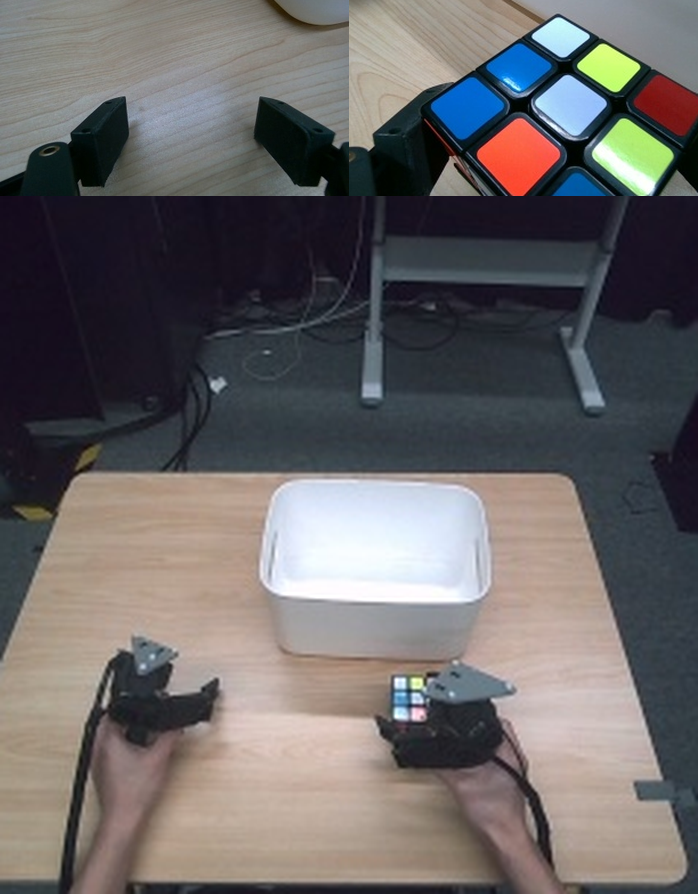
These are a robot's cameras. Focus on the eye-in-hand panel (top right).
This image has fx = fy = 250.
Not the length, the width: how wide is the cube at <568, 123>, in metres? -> 0.018 m
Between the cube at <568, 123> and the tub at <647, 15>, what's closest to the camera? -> the cube
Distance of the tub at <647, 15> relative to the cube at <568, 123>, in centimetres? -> 8.3 cm
